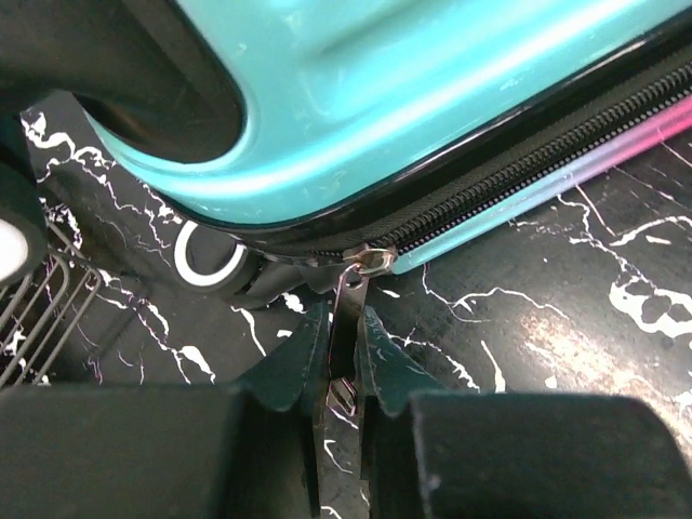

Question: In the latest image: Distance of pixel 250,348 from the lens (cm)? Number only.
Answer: 26.2

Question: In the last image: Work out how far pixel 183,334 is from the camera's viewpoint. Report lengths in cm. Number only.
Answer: 27.8

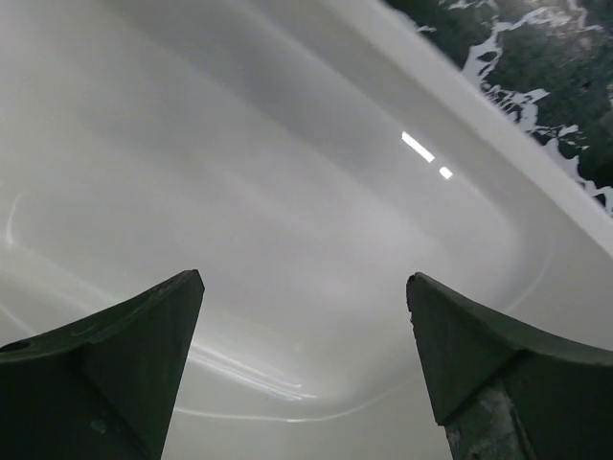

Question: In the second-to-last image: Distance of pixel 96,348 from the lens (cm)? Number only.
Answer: 29.4

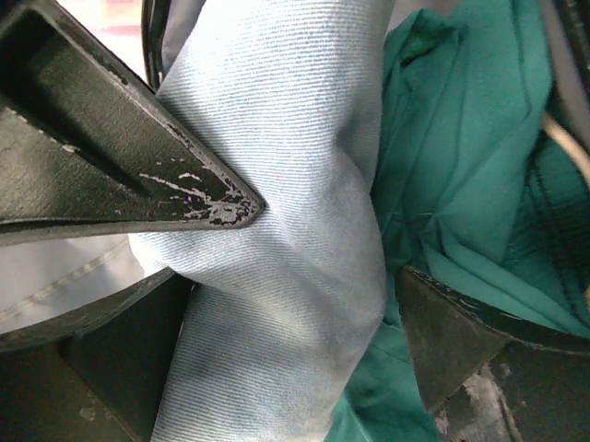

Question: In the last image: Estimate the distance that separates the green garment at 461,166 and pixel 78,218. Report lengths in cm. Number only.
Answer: 15.1

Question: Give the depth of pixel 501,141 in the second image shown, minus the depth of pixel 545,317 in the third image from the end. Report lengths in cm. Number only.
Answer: -3.9

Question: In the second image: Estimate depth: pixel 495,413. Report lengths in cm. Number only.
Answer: 8.1

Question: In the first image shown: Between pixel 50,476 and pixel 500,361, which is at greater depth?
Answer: pixel 500,361

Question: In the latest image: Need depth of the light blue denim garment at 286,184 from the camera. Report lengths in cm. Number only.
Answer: 10.9

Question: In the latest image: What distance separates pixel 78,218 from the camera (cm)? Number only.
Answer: 10.0

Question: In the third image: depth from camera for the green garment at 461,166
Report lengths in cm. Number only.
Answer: 16.2

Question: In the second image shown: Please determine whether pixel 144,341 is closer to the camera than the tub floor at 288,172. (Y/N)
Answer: Y

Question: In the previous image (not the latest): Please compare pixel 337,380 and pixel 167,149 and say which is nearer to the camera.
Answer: pixel 167,149

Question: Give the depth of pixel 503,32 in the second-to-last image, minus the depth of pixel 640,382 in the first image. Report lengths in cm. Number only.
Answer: -4.7

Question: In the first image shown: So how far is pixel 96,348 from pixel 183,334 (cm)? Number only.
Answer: 7.1

